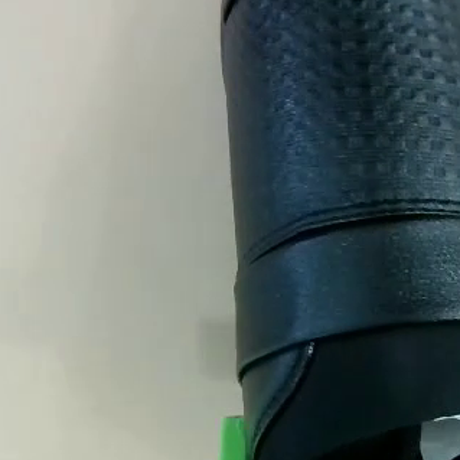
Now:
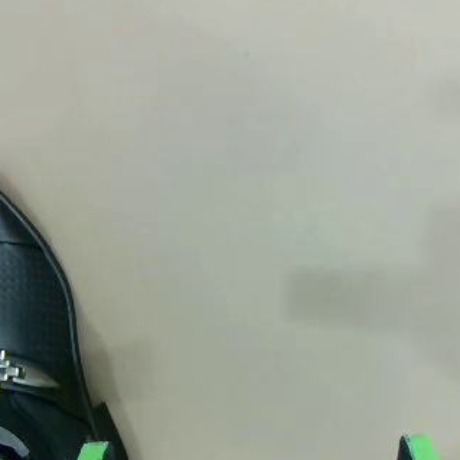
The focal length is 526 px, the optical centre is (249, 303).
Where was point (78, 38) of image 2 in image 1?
out of view
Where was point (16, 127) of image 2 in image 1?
out of view
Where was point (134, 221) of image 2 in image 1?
out of view
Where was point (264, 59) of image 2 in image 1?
out of view
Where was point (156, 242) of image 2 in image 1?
out of view
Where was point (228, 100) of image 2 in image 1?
out of view
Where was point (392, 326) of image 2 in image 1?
out of view
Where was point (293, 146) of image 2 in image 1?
out of view
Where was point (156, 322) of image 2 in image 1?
out of view
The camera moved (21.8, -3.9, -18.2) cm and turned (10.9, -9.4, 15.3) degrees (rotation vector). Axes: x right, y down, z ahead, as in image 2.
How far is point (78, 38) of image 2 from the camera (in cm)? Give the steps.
Match in image 1: out of view, so can't triangulate
Estimated depth ≈ 29.9 cm
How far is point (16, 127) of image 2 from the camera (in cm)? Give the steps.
Match in image 1: out of view, so can't triangulate
Estimated depth ≈ 32.7 cm
